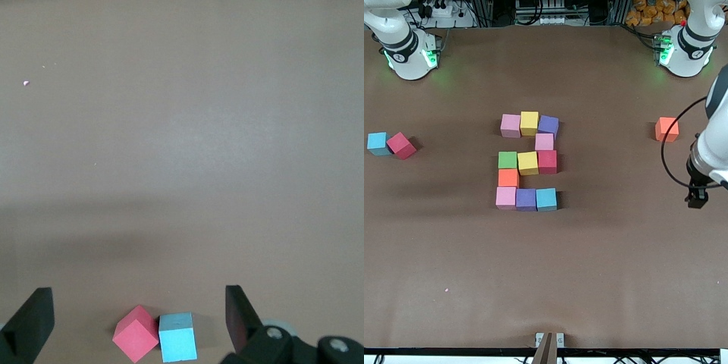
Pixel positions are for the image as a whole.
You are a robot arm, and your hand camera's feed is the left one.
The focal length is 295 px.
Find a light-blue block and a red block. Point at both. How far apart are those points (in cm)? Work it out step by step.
Light-blue block: pixel (177, 336), depth ≈ 51.8 cm
Red block: pixel (136, 334), depth ≈ 51.7 cm
Offset in the image plane ≈ 7.4 cm
Depth offset = 51.8 − 51.7 = 0.1 cm
Distance = √(offset in the image plane² + depth offset²) = √(7.4² + 0.1²) = 7.4 cm
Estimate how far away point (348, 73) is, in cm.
53.3
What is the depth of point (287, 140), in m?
0.544
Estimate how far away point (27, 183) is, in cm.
56.4
